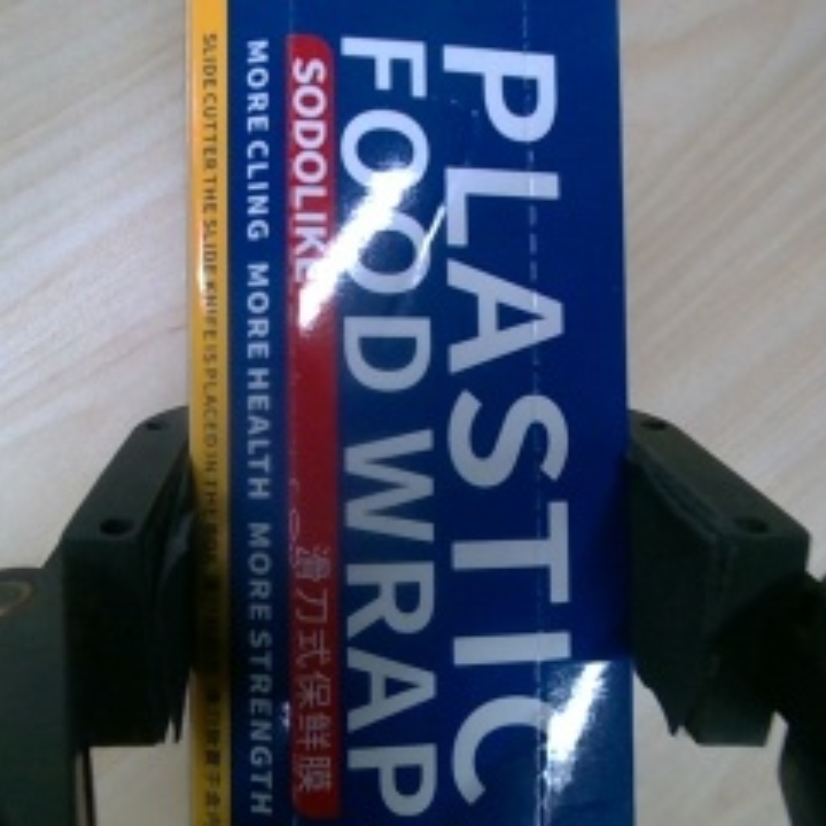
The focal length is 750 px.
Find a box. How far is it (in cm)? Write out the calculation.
Pixel: (411, 696)
Opposite edges: (194, 414), (624, 410)
Apparent span = sqrt((624 - 194)^2 + (414 - 410)^2) = 430 px
True span: about 5.3 cm
Distance from the camera = focal length * true span / apparent span = 750 * 5.3 / 430 = 9.2 cm
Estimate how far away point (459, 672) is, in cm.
8.8
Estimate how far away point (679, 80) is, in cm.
19.2
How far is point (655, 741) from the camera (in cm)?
20.2
